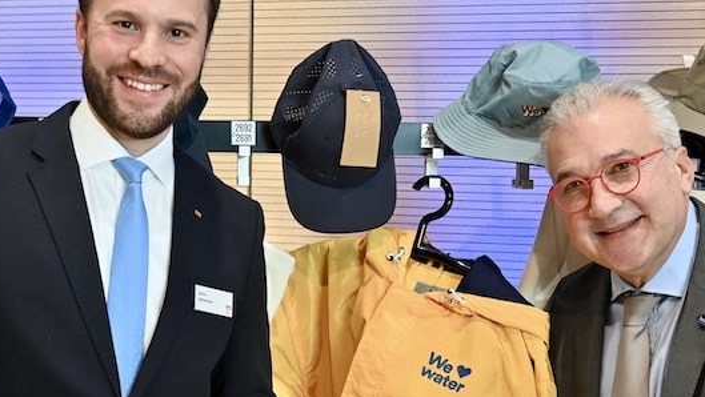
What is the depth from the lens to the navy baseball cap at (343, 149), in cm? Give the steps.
Opposite edges: (334, 40), (334, 234)
Actual size parallel to the image plane ≈ 28.6 cm
Size in pixels = 234 − 40 = 194 px
Focal length ≈ 1290 px
Depth = focal length × actual size / size in pixels = 1290 × 28.6 / 194 = 190.2 cm
